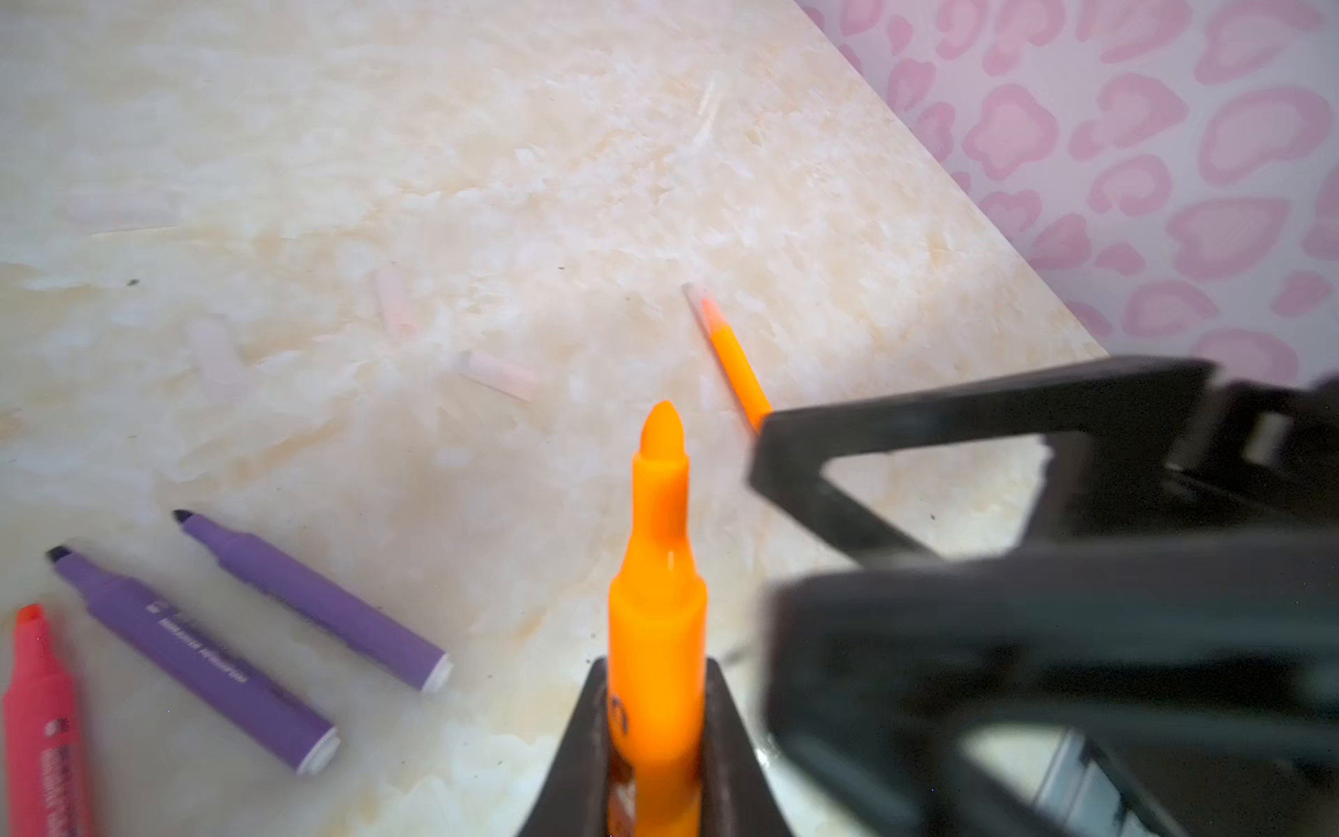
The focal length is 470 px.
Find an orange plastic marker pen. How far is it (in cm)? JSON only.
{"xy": [671, 803], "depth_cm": 6.2}
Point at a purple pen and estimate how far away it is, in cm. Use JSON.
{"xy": [267, 568], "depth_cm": 18.6}
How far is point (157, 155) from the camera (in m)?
0.25
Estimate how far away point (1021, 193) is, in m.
0.54
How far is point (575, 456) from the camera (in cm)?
25.8
